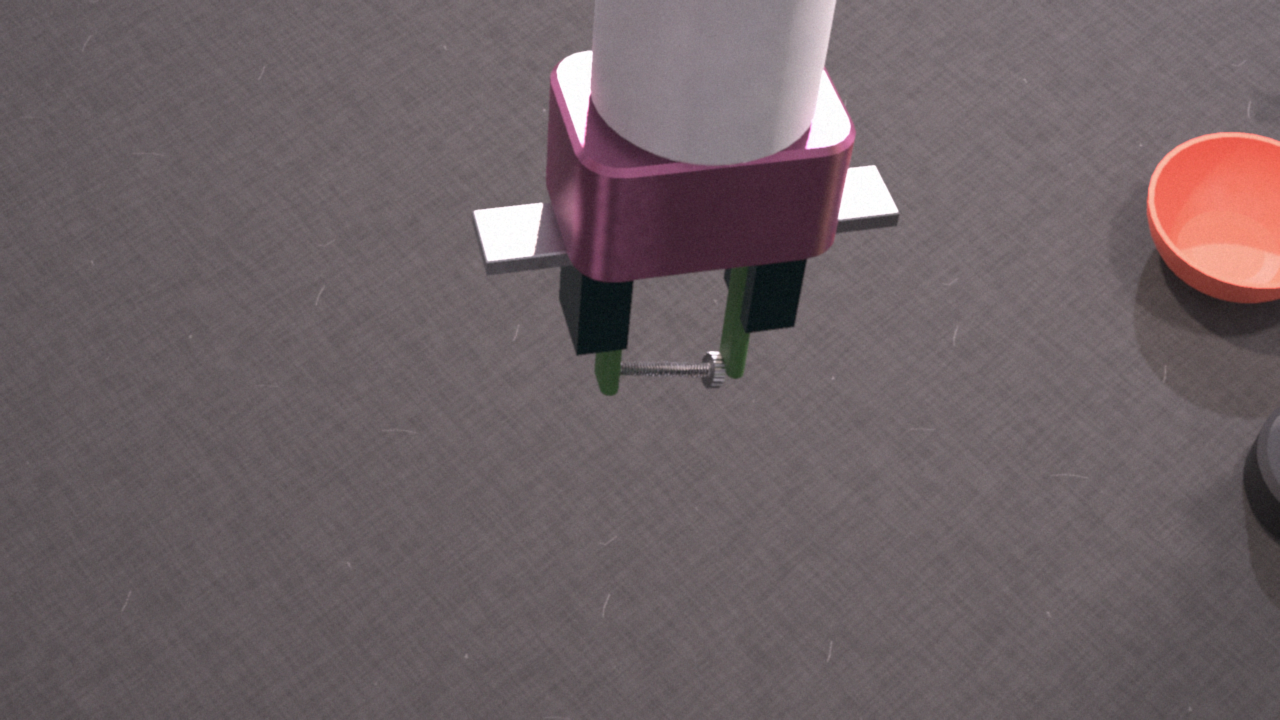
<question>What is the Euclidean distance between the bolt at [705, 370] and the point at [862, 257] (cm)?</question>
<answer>approx. 47.6 cm</answer>
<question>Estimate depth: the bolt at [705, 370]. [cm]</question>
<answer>approx. 59.5 cm</answer>
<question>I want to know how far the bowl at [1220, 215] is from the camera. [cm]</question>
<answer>approx. 106.3 cm</answer>
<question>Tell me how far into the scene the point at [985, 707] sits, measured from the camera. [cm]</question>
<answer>approx. 90.4 cm</answer>
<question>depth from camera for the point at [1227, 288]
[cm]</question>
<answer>approx. 99.3 cm</answer>
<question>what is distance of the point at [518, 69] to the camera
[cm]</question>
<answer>approx. 113.4 cm</answer>
